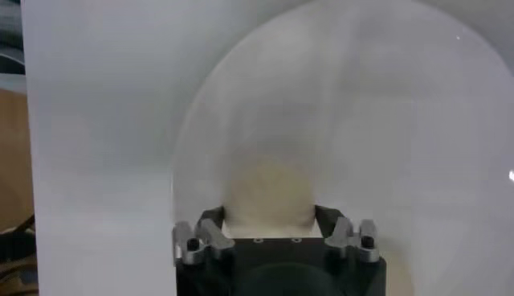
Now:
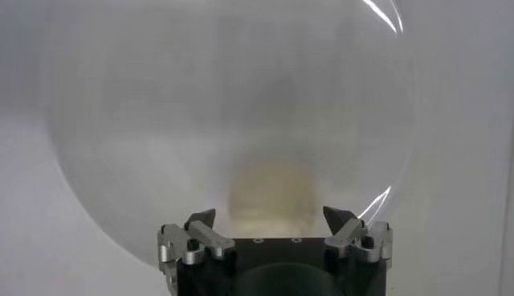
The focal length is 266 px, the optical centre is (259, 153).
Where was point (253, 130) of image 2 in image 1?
[354, 213]
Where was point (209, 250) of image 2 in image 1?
on the gripper
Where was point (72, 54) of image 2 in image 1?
[198, 141]
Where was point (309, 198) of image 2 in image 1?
[401, 280]
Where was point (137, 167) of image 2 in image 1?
hidden
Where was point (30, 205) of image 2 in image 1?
[144, 266]
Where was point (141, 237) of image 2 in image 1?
out of view
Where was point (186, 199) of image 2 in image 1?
hidden
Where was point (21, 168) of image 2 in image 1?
[139, 234]
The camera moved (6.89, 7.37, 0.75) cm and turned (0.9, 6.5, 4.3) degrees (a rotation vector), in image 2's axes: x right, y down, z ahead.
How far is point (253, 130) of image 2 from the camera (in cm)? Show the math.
Same point in image 1: (354, 213)
Lens distortion: small
With the camera's turn undone = (354, 213) rotated by (-0.9, -6.5, -4.3) degrees = (326, 209)
Parallax in y = 209 − 130 = 79 px
Pixels from centre = 209 − 153 = 56 px
Depth = (focal length × move down − pixels from centre × move ahead) ÷ parallax = (266 × 7.37 − 56 × 0.75) ÷ 79 = (1960.42 − 42) ÷ 79 = 1918.42 ÷ 79 = 24.3 cm
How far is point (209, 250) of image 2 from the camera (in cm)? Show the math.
Same point in image 1: it moves with the camera, so can't triangulate
Depth ≈ 15.3 cm
